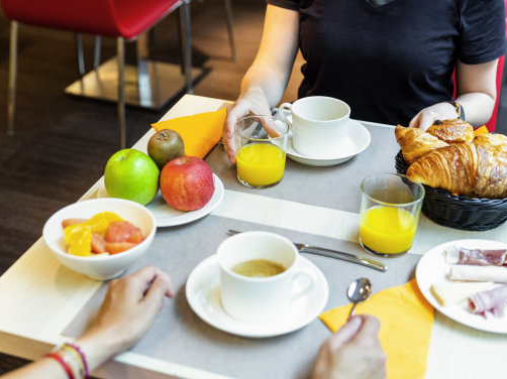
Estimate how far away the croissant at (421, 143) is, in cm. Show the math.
Edges: (407, 164), (448, 143)
Real size ≈ 8.2 cm
Size in the image = sqrt((448 - 407)^2 + (164 - 143)^2) = 46 px
Focal length ≈ 620 px
Depth = focal length * real size / size in the image = 620 * 8.2 / 46 = 110.5 cm
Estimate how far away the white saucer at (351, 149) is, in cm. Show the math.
Edges: (288, 157), (369, 132)
Real size ≈ 17.8 cm
Size in the image = sqrt((369 - 288)^2 + (157 - 132)^2) = 85 px
Depth = focal length * real size / size in the image = 620 * 17.8 / 85 = 129.8 cm
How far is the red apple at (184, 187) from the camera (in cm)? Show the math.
Edges: (185, 156), (185, 211)
Real size ≈ 9.8 cm
Size in the image = 211 - 156 = 55 px
Depth = focal length * real size / size in the image = 620 * 9.8 / 55 = 110.5 cm
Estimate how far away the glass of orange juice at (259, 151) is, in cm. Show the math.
Edges: (262, 115), (262, 187)
Real size ≈ 13.9 cm
Size in the image = 187 - 115 = 72 px
Depth = focal length * real size / size in the image = 620 * 13.9 / 72 = 119.7 cm
